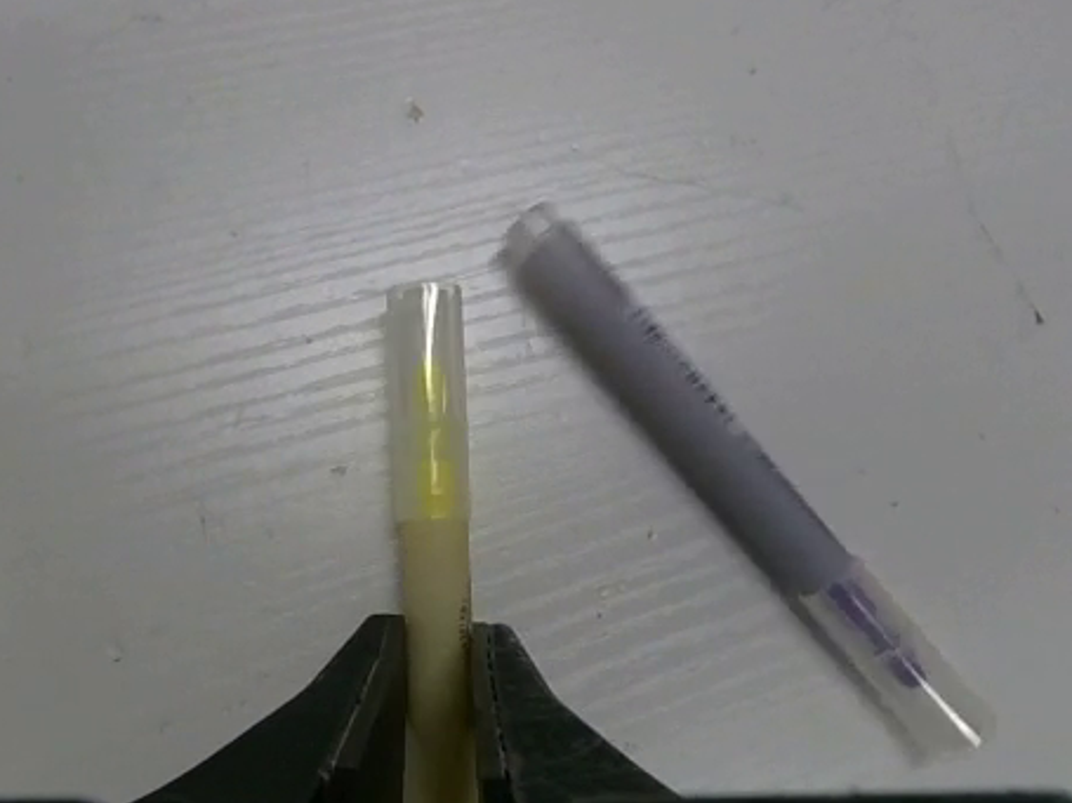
<question>Which is it in the photo: is the grey-purple pen @ (729, 467) to the left or to the right of the cream-yellow pen @ (434, 490)?</question>
<answer>Right.</answer>
<question>From this view, does the grey-purple pen @ (729, 467) appear wider than 0.025 m?</question>
<answer>No.</answer>
